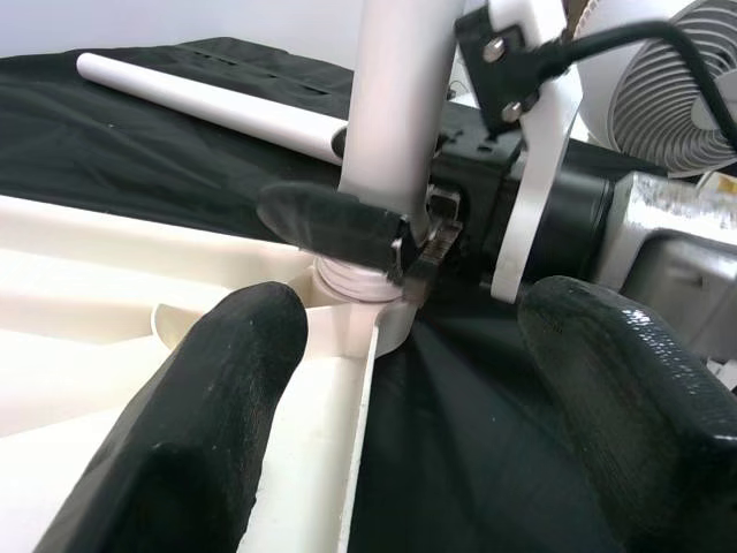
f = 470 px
Query: Tell me the distance between the camera and the surface at x=453, y=353. Roughly is fine.
Result: It's roughly 22 cm from the lens.
Query: Depth estimate for the surface at x=594, y=248, please. Roughly is fine.
Result: Close to 15 cm.
Query: Is the surface at x=711, y=288 less than 20 cm from the camera? (yes/no)
Result: Yes
Query: Which of the surface at x=419, y=531 and the surface at x=36, y=189 is at the greater distance from the camera?
Result: Farther: the surface at x=36, y=189
